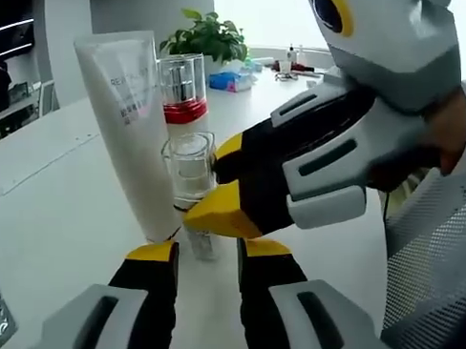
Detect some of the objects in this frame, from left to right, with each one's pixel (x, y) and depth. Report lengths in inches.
- white squeeze tube: [119, 71], 3.8 in
- clear jar with red band: [181, 77], 5.7 in
- green potted plant: [221, 43], 30.5 in
- blue tissue pack: [227, 81], 27.7 in
- small white bottle: [291, 54], 48.5 in

